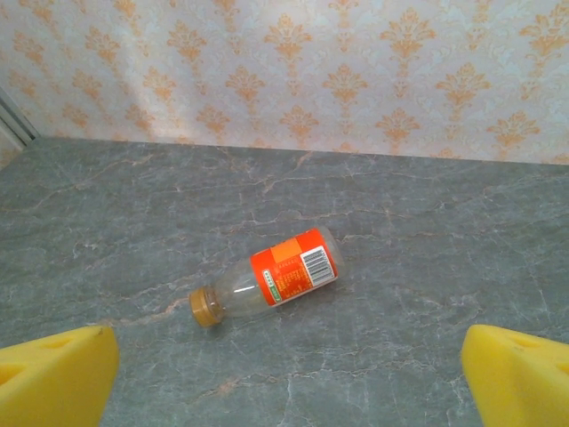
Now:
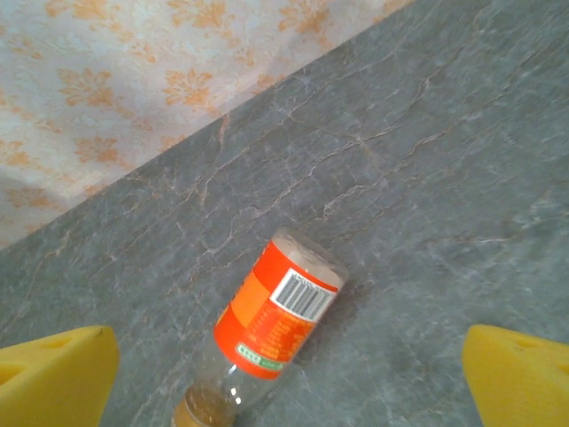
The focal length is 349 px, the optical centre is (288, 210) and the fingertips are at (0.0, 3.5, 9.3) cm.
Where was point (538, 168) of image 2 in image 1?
[476, 279]
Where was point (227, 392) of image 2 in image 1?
[224, 304]
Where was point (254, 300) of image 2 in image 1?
[291, 250]
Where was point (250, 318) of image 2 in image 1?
[282, 258]
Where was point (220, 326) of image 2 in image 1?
[257, 255]
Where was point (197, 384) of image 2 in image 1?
[211, 287]
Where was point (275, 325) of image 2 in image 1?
[293, 271]
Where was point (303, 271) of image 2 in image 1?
[327, 251]
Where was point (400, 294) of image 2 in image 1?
[365, 304]
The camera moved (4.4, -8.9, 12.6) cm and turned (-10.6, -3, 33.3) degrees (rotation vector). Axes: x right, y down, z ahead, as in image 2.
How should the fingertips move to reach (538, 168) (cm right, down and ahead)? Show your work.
Match in image 1: (476, 279)
Lens distortion: small
Without the rotation = (476, 279) rotated by (10.6, 3, -33.3) degrees = (490, 94)
Disparity in y = 94 - 168 = -74 px
Pixels from centre = 94 - 210 = -116 px
Depth = (focal length × move down - pixels from centre × move ahead) / disparity = (349 × (-8.9) - (-116) × 12.6) / (-74) = (-3106.1 - (-1461.6)) / (-74) = -1644.5 / (-74) = 22.2 cm
Right of the camera ≈ 16.1 cm
Down from the camera ≈ -2.7 cm
From the fingertips = (right, down, depth) - fingertips = (16.1, -2.7, 22.2) - (0.0, 3.5, 9.3) = (16.1, -6.2, 12.9) cm
If I closed now, would that point be between the fingertips? no
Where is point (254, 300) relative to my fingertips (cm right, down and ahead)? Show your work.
Match in image 1: (291, 250)
Lens distortion: small
Without the rotation = (291, 250) rotated by (10.6, 3, -33.3) degrees = (311, 175)
Disparity in y = 175 - 300 = -125 px
Pixels from centre = 175 - 210 = -35 px
Depth = (focal length × move down - pixels from centre × move ahead) / disparity = (349 × (-8.9) - (-35) × 12.6) / (-125) = (-3106.1 - (-441)) / (-125) = -2665.1 / (-125) = 21.3 cm
Right of the camera = (x - centre x) × depth / focal length = (254 - 288) × 21.3 / 349 = -2.1 cm
Down from the camera = (y - centre y) × depth / focal length = (300 - 210) × 21.3 / 349 = 5.5 cm
From the fingertips = (right, down, depth) - fingertips = (-2.1, 5.5, 21.3) - (0.0, 3.5, 9.3) = (-2.1, 2.0, 12.0) cm
If I closed now, would that point be between the fingertips? no
